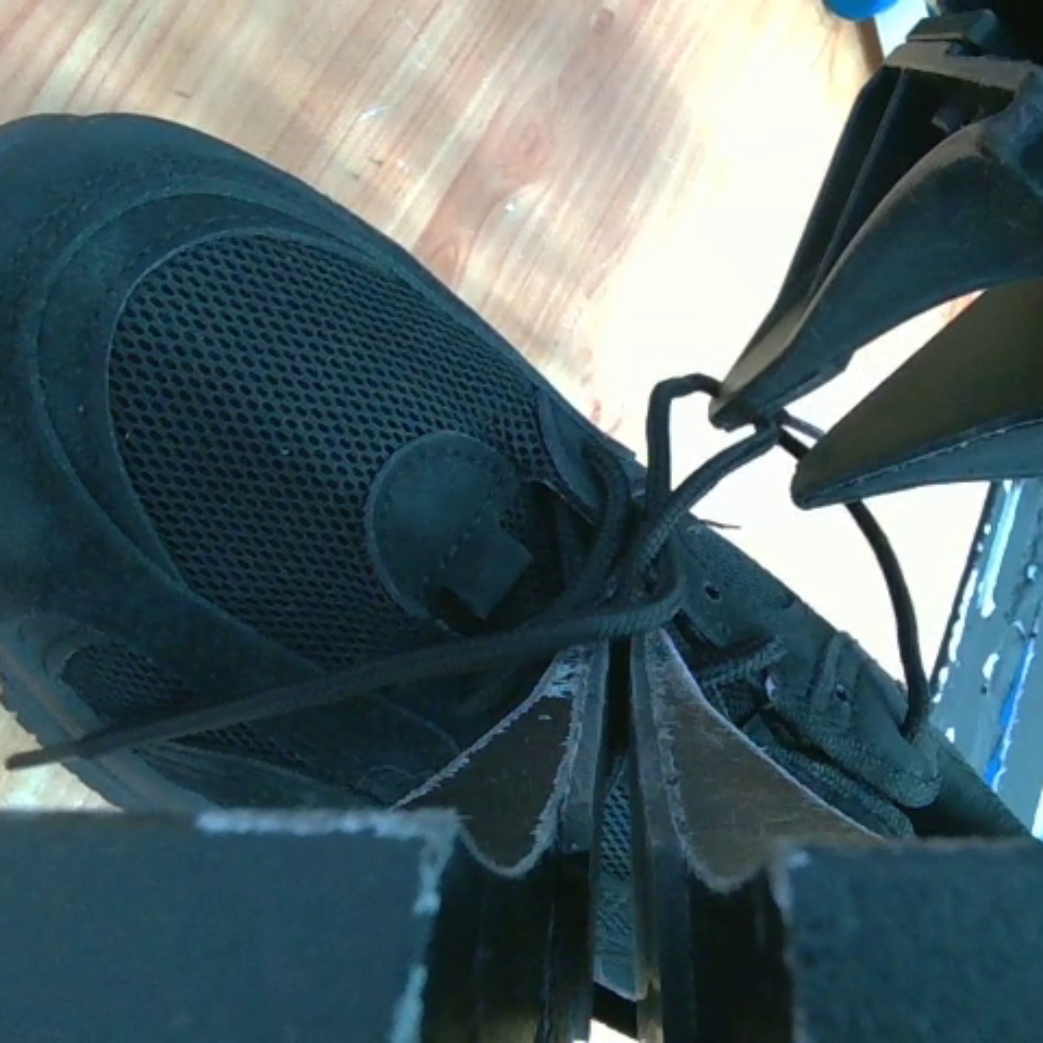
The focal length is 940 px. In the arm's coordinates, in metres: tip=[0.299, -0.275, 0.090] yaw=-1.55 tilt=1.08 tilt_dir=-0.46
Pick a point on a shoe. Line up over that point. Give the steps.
Shoe: pixel (255, 435)
Where the gripper would land: (377, 608)
Offset right in the picture ≈ -0.052 m
Offset up in the picture ≈ 0.029 m
Picture right, in the arm's axes = (cos(yaw), sin(yaw)) = (cos(-1.55), sin(-1.55)) = (0.021, -1.000)
Picture up, in the arm's axes = (-sin(yaw), cos(yaw)) = (1.000, 0.021)
Move = offset right · picture right + offset up · picture up = -0.052 · (0.021, -1.000) + 0.029 · (1.000, 0.021) = (0.028, 0.053) m
Goal = tip + move = (0.299, -0.275) + (0.028, 0.053) = (0.327, -0.222) m
Distance to move = √(0.028² + 0.053²) = 0.060 m
Lined up to begin with (within 0.02 m)? 0.060 ≥ 0.02, so no
